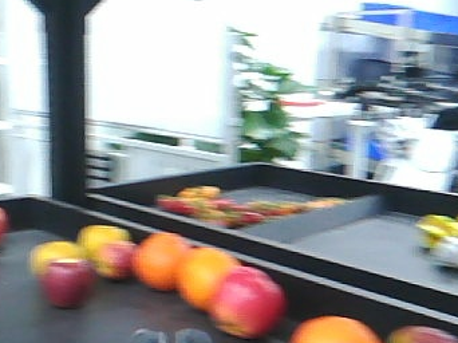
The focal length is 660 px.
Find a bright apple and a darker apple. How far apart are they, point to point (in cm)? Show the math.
Bright apple: at (248, 303), depth ≈ 85.2 cm
Darker apple: at (67, 279), depth ≈ 94.6 cm
Difference in the image plane ≈ 24.8 cm
Depth difference = 94.6 − 85.2 = 9.4 cm
Total distance = √(difference in the image plane² + depth difference²) = √(24.8² + 9.4²) = 26.5 cm
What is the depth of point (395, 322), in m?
0.847
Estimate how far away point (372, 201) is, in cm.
161.5
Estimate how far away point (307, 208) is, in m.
1.589
